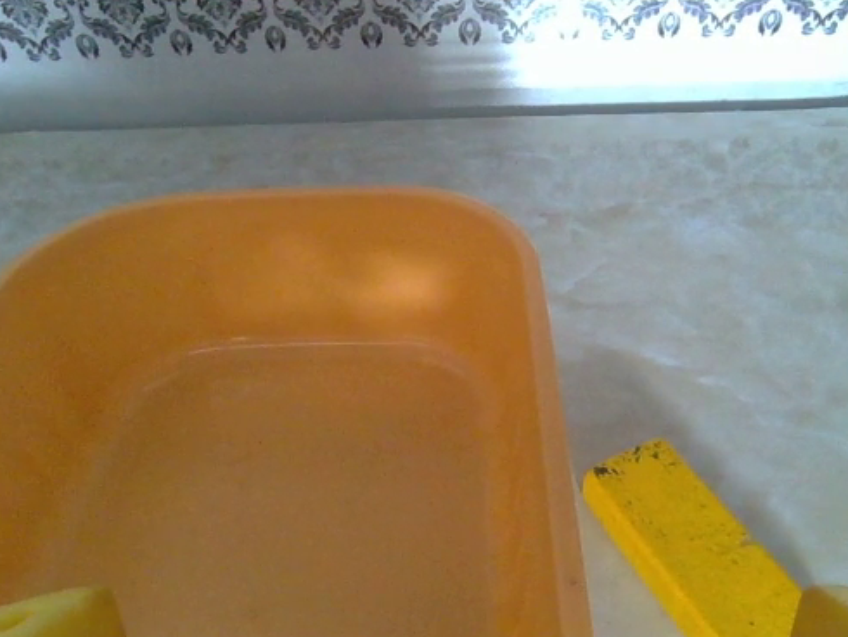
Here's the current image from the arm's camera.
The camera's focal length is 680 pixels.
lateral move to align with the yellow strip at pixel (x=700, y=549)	Right by 6.6 centimeters.
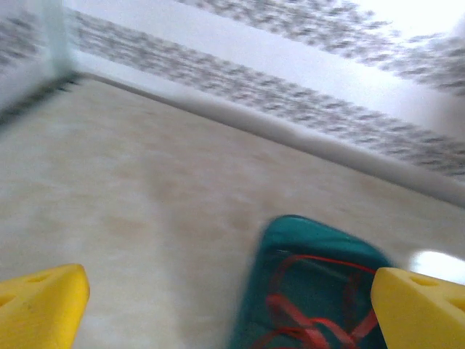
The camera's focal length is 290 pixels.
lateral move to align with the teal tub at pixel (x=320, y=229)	Right by 10.3 centimeters.
